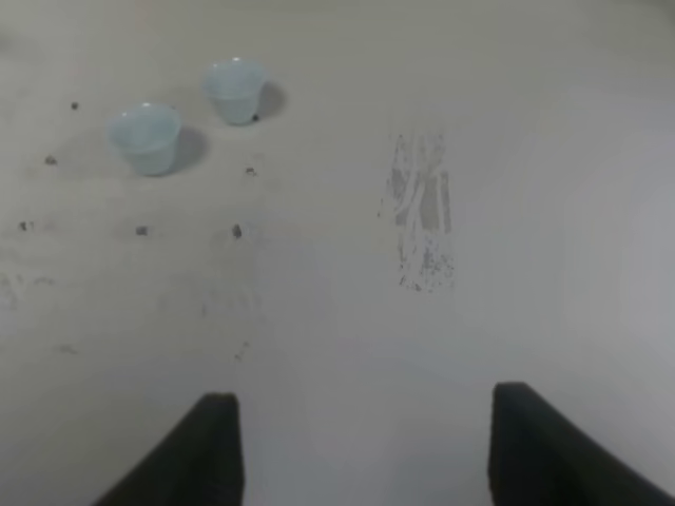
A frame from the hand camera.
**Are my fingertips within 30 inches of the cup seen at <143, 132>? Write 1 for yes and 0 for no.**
1

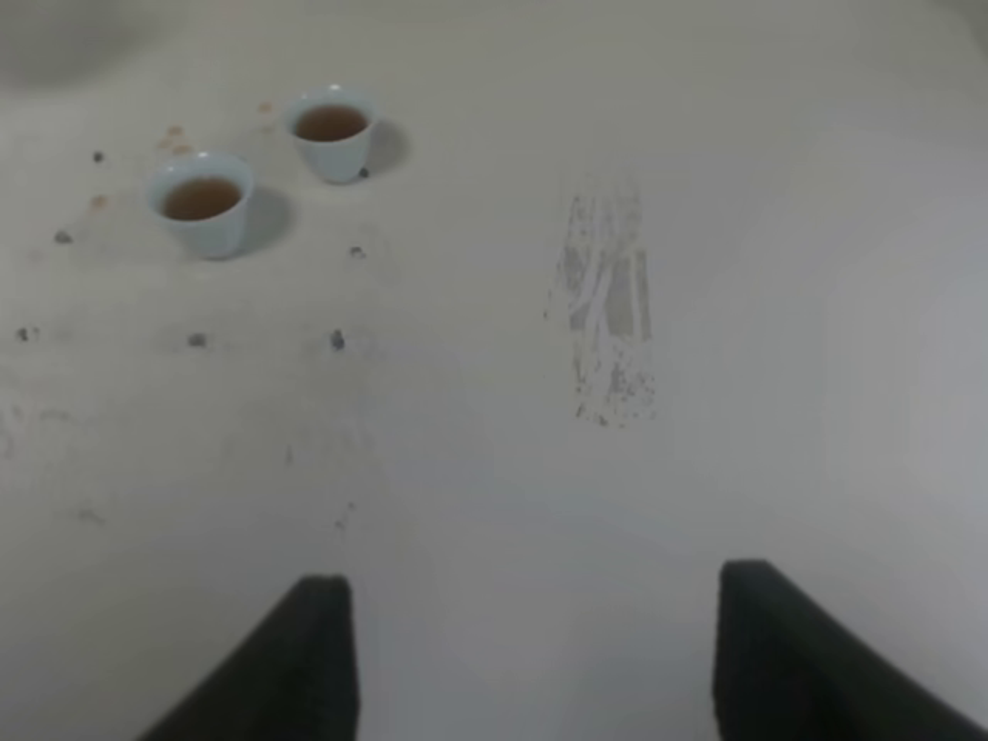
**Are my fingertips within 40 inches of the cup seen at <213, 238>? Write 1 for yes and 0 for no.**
1

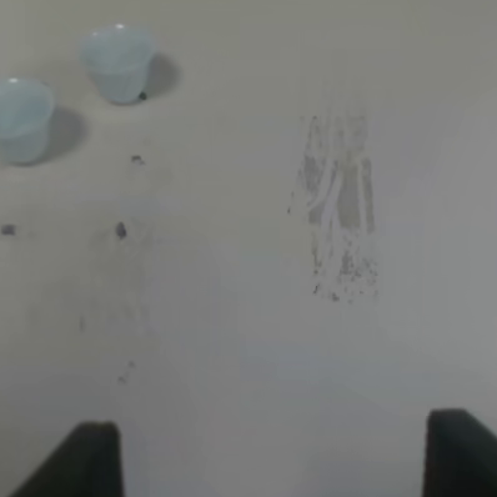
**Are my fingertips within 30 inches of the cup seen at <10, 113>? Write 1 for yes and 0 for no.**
1

